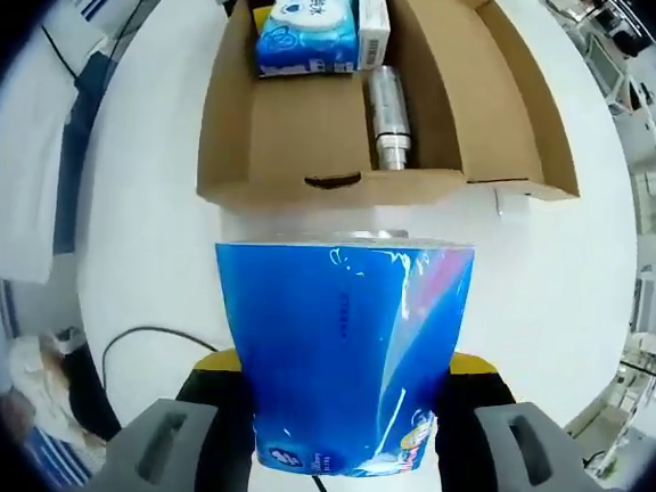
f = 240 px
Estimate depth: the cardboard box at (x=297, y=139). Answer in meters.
0.199 m
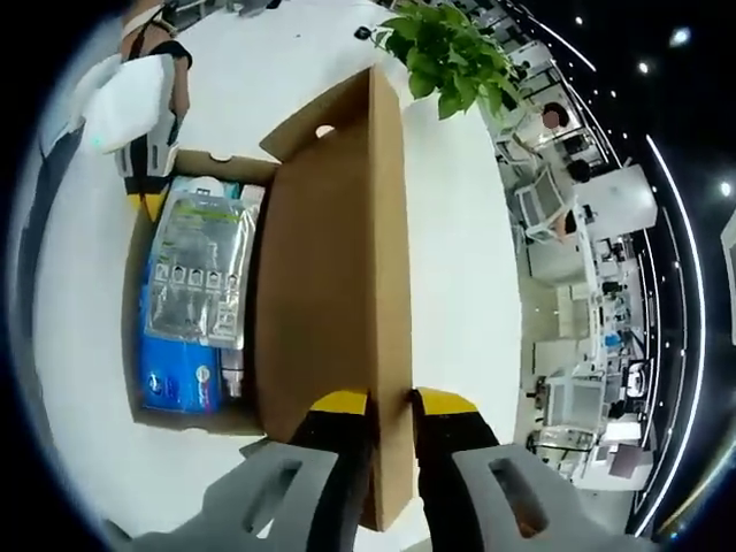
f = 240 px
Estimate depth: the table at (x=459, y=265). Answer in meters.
0.518 m
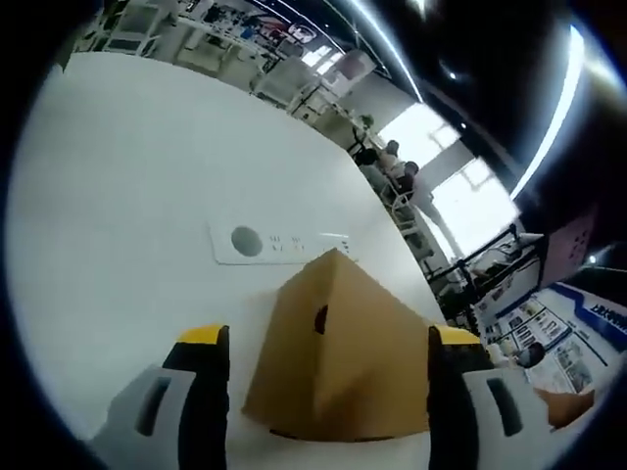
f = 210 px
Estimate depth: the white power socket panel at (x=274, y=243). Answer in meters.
0.271 m
